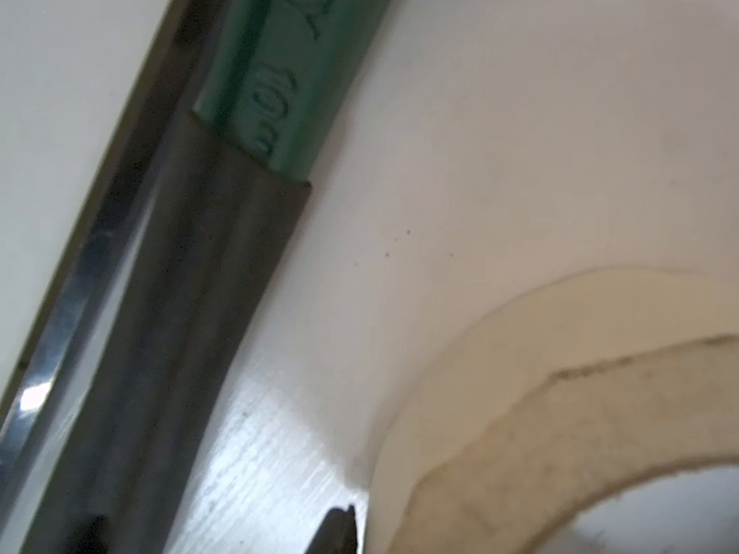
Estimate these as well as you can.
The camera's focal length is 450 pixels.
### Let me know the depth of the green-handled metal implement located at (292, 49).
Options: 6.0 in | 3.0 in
3.0 in

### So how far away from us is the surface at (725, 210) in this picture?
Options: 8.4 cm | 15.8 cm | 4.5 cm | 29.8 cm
8.4 cm

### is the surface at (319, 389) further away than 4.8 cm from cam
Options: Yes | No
Yes

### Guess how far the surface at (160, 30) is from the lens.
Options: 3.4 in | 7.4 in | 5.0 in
3.4 in

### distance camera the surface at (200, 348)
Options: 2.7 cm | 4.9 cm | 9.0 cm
9.0 cm

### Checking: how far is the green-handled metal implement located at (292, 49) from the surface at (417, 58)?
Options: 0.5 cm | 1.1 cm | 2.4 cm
2.4 cm

